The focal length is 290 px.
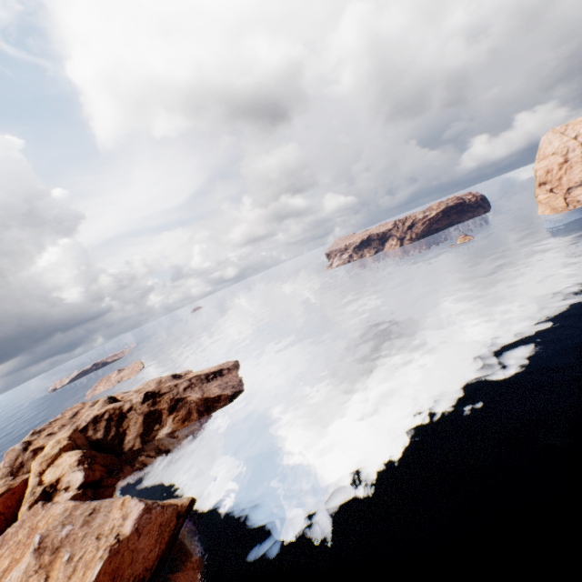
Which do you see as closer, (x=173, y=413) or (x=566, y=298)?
(x=566, y=298)

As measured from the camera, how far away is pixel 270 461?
42.8m

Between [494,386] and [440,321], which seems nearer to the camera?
[494,386]

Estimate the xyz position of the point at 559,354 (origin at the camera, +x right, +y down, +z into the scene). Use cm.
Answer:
(3656, 860, 3959)

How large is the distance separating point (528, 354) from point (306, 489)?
36351mm

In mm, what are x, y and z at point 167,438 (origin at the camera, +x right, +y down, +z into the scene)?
(-26491, 31770, 62562)

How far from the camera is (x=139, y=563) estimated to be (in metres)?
30.7

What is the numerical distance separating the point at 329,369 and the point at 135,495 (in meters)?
40.7

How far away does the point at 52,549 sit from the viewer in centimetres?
3306

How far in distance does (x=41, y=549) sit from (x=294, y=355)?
5505cm

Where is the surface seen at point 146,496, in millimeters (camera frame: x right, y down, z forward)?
(-23156, 33090, 46750)

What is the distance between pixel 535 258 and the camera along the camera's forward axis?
7344 centimetres

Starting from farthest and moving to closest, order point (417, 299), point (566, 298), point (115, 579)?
point (417, 299), point (566, 298), point (115, 579)

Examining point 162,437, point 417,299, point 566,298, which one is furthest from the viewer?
point 417,299

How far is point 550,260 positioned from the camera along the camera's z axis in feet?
226

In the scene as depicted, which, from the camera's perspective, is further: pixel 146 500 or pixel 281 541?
pixel 146 500

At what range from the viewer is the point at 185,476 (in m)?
47.6

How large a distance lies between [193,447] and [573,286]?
77.1 m

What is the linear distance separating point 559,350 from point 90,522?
6443 cm

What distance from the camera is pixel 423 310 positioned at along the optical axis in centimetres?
7131

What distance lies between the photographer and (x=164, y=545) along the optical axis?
108 ft

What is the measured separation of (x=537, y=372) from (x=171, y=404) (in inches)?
2663

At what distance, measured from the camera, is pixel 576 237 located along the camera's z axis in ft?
247
